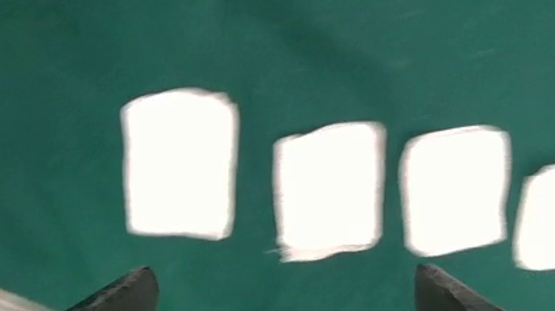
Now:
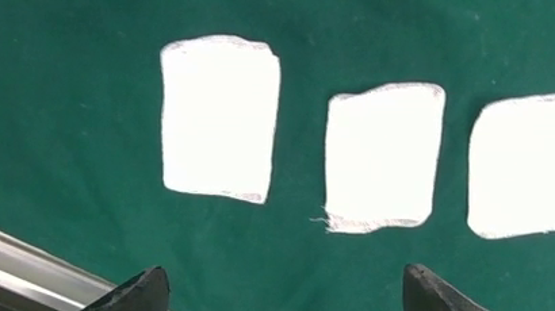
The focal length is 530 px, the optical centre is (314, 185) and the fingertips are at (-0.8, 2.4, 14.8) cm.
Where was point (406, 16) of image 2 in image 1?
[340, 66]
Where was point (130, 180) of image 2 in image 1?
[98, 226]
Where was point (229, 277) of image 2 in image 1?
out of view
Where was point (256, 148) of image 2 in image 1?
[214, 188]
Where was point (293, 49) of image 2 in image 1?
[242, 99]
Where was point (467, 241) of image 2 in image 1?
[412, 260]
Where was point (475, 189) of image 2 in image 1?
[415, 213]
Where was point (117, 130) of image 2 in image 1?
[85, 180]
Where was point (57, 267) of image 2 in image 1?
out of view
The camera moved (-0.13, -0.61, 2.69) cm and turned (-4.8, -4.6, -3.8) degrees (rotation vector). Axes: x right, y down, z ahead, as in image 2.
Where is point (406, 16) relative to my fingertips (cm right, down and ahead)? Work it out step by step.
In image 1: (340, 66)
Lens distortion: small, but the point shifts too little to triangulate reliably
Estimated depth ~ 21.1 cm
Right of the camera = (x - centre x) * depth / focal length = (406 - 314) * 21.1 / 530 = 3.7 cm
Down from the camera = (y - centre y) * depth / focal length = (16 - 185) * 21.1 / 530 = -6.7 cm
Offset = (right, down, depth) - fingertips = (3.7, -6.7, 21.1) - (-0.8, 2.4, 14.8) = (4.5, -9.1, 6.3) cm
Would closing now pinch that exact spot? no
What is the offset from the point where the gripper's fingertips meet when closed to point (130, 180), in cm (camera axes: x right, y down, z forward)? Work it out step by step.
In image 1: (98, 226)
Lens distortion: small
With the camera's turn undone = (98, 226) rotated by (4.8, 4.6, 3.8) degrees = (146, 168)
Disparity in x = 146 - 130 = 16 px
Pixels from centre = 146 - 314 = -168 px
Depth = (focal length * move right - pixels from centre * move ahead) / disparity = (530 * (-0.13) - (-168) * 2.69) / 16 = (-68.9 - (-451.92)) / 16 = 383.02 / 16 = 23.9 cm
Right of the camera = (x - centre x) * depth / focal length = (130 - 314) * 23.9 / 530 = -8.3 cm
Down from the camera = (y - centre y) * depth / focal length = (180 - 185) * 23.9 / 530 = -0.2 cm
Offset = (right, down, depth) - fingertips = (-8.3, -0.2, 23.9) - (-0.8, 2.4, 14.8) = (-7.5, -2.6, 9.1) cm
Would closing now pinch that exact spot? no
